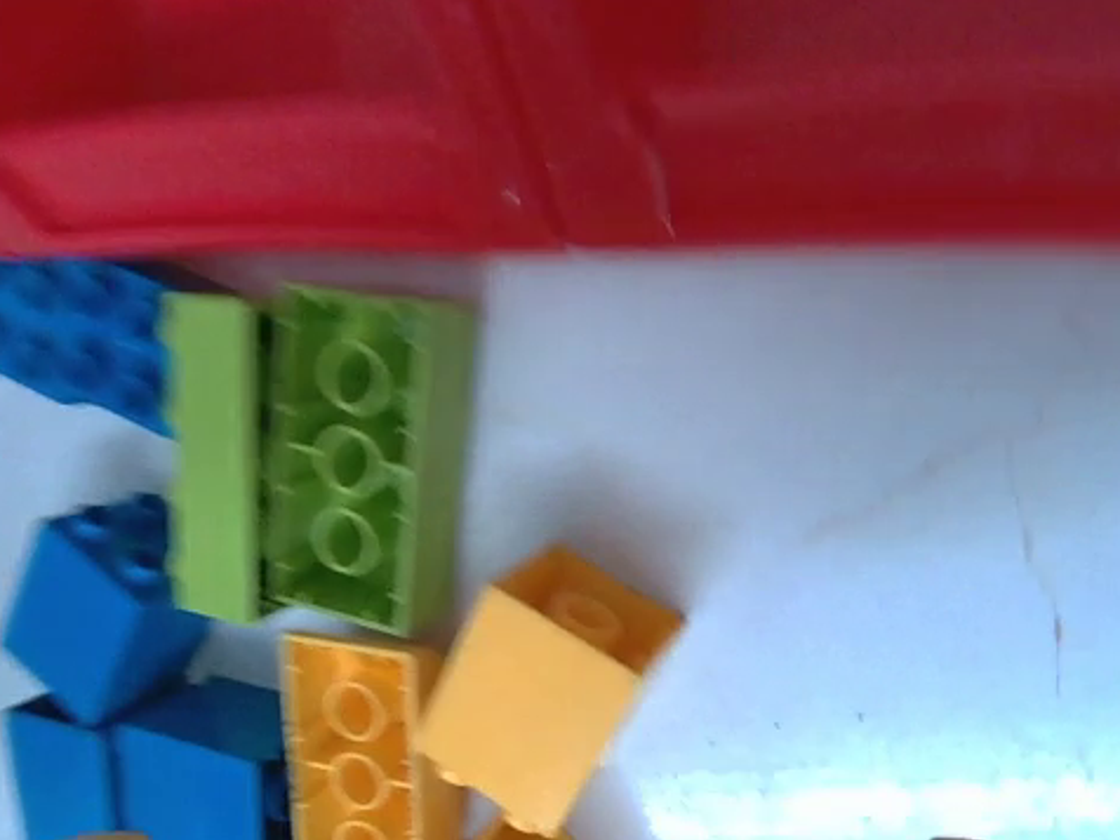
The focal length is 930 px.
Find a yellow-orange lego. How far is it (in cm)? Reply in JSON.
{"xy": [558, 645], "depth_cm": 15.7}
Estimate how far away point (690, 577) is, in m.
0.178
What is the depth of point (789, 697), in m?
0.176
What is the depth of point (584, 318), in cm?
17.5
